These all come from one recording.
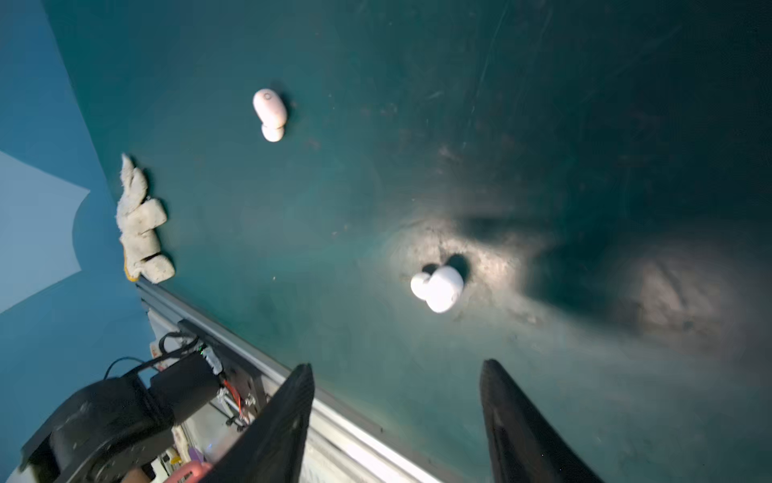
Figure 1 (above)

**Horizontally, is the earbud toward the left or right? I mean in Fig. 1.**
left

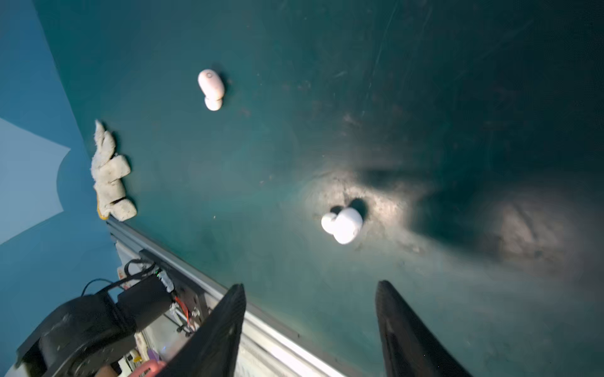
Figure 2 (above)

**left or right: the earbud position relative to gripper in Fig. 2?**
left

